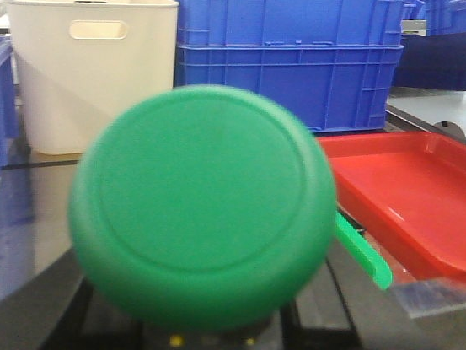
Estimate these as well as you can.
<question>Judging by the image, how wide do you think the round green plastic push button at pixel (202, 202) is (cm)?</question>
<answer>about 4.4 centimetres</answer>
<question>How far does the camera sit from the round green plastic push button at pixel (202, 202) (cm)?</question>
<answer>about 6.8 centimetres</answer>
